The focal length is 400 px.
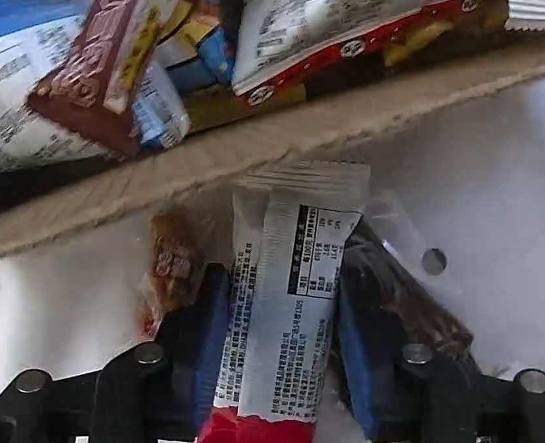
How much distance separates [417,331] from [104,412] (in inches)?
4.02

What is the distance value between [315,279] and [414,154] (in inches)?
2.66

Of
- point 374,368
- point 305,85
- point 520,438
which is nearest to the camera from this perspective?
point 520,438

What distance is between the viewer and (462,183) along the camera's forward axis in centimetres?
14.6

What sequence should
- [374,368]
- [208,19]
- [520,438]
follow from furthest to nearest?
[208,19] → [374,368] → [520,438]

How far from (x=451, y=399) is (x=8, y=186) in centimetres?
12.4

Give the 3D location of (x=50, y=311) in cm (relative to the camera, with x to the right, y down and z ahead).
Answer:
(-8.0, 3.4, 12.7)

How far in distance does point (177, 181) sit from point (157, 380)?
4.2 centimetres

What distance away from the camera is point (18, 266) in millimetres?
129

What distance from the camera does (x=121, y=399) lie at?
66mm

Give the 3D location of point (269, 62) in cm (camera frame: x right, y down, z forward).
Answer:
(-0.1, -4.3, 10.4)

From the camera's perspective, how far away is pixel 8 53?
0.256 ft

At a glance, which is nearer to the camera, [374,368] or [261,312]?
[374,368]

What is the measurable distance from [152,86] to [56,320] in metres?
0.091

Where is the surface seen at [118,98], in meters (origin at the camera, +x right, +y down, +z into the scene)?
(-0.034, -0.027, 0.081)

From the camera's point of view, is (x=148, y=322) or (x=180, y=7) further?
(x=148, y=322)

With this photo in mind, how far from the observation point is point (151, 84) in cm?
9.1

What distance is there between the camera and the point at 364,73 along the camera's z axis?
128mm

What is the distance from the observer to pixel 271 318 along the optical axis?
0.113 meters

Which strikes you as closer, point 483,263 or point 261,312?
point 261,312

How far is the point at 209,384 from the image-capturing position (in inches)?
3.34

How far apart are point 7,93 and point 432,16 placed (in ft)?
0.413

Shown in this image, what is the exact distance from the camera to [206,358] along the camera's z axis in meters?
0.084
